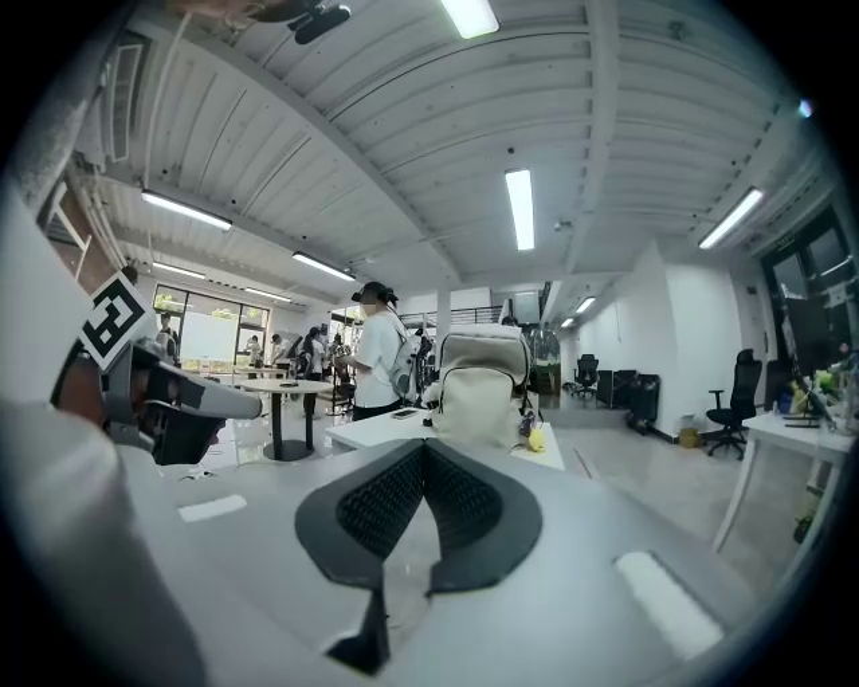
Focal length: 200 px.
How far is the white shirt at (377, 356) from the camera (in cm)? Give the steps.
Actual size: about 60.2 cm
Endpoints: (374, 406), (380, 312)
Size in the image = sqrt((380 - 374)^2 + (406 - 312)^2) = 94 px
Distance = focal length * actual size / size in the image = 200 * 60.2 / 94 = 128.1 cm
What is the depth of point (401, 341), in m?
1.325
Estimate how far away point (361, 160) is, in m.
1.436
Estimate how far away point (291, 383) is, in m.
1.933
